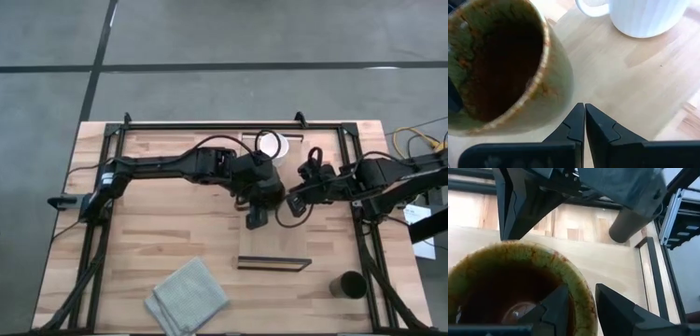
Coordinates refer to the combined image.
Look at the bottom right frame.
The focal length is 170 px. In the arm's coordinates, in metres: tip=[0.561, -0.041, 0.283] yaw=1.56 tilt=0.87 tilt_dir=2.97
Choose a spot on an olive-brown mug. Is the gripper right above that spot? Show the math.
Olive-brown mug: at (505, 285)
Spot straight below the gripper: (582, 289)
Gap right in the picture ≈ -0.053 m
Gap up in the picture ≈ 0.006 m
Picture right, in the arm's axes = (cos(yaw), sin(yaw)) = (cos(1.56), sin(1.56)) = (0.011, 1.000)
Picture up, in the arm's axes = (-sin(yaw), cos(yaw)) = (-1.000, 0.011)
Move = gap right · picture right + gap up · picture up = -0.053 · (0.011, 1.000) + 0.006 · (-1.000, 0.011) = (-0.007, -0.053) m
New position = tip + move = (0.561, -0.041) + (-0.007, -0.053) = (0.554, -0.094) m
Length of the move = √((-0.007)² + (-0.053)²) = 0.053 m
Lined up (within 0.02 m)? 0.053 ≥ 0.02, so no
